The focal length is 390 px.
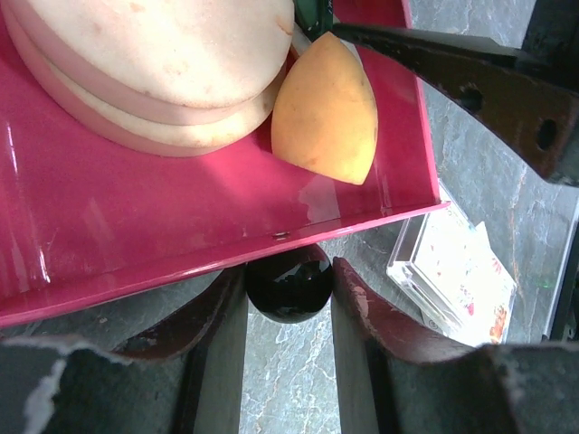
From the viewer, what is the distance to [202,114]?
117mm

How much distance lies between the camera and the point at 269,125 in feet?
0.530

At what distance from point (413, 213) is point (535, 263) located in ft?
0.876

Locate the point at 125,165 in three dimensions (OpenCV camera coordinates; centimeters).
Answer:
(-5.4, -1.7, 12.8)

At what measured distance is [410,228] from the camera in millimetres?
202

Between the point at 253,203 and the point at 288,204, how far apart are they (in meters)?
0.017

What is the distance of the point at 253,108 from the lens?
0.450 feet

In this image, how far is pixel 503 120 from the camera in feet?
0.370

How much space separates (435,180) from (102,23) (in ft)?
0.465

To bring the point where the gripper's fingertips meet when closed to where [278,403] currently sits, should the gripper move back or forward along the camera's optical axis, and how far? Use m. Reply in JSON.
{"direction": "forward", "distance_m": 0.021}

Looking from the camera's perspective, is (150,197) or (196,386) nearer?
(196,386)

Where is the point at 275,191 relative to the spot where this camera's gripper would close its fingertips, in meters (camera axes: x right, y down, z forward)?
(-0.006, -0.030, 0.013)

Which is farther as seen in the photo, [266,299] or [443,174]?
[443,174]

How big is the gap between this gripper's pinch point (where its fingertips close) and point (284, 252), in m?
0.019

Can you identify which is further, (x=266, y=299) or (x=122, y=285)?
(x=266, y=299)

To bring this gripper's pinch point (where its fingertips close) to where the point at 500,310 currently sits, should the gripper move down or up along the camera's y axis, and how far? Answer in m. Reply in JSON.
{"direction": "down", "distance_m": 0.041}

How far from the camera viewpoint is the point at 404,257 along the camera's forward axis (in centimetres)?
19.3

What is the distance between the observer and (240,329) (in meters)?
0.111

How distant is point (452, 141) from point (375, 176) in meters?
0.124

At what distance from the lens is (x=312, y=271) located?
12.9cm

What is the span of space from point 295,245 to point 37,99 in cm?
8.9

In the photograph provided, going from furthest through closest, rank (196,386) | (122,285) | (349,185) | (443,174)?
1. (443,174)
2. (349,185)
3. (122,285)
4. (196,386)

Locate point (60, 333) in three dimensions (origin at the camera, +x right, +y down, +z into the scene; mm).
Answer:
(-72, 36, 122)

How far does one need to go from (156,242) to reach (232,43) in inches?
2.71

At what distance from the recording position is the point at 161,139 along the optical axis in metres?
0.119

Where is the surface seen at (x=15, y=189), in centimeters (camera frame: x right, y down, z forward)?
(-7.6, -0.8, 10.9)

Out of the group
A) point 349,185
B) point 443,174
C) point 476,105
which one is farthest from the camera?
point 443,174
